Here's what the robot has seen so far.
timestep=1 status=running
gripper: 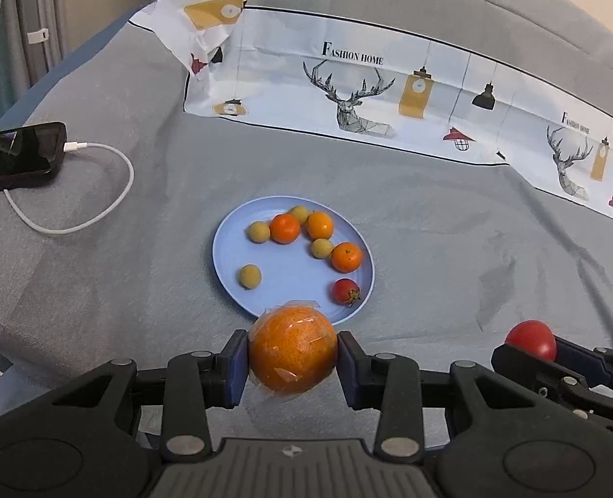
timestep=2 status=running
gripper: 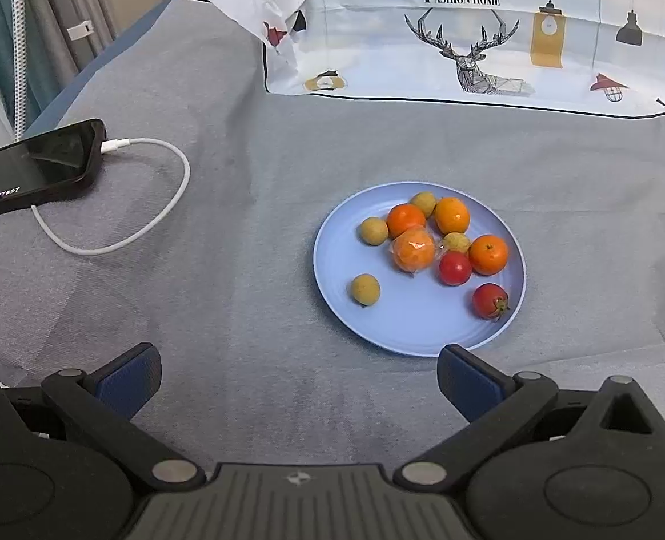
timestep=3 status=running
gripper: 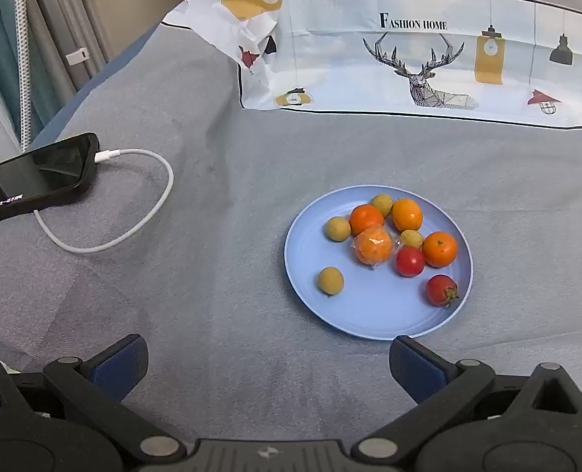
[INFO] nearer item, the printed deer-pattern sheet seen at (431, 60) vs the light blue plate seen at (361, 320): the light blue plate
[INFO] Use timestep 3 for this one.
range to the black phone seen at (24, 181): 255 mm
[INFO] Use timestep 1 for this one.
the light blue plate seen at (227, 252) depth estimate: 426 mm
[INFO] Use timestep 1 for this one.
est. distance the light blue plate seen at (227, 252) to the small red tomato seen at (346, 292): 147 mm
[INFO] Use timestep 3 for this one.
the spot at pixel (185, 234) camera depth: 355 mm
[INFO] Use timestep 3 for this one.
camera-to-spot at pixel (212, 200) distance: 407 mm
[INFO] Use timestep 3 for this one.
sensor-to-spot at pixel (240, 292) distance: 371 mm
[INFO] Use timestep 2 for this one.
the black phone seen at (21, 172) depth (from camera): 249 mm
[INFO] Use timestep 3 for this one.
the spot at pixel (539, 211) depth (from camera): 412 mm
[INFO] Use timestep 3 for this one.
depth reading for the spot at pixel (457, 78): 608 mm
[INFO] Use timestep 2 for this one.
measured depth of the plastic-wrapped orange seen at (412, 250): 371 mm
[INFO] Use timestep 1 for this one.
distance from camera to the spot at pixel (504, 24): 585 mm
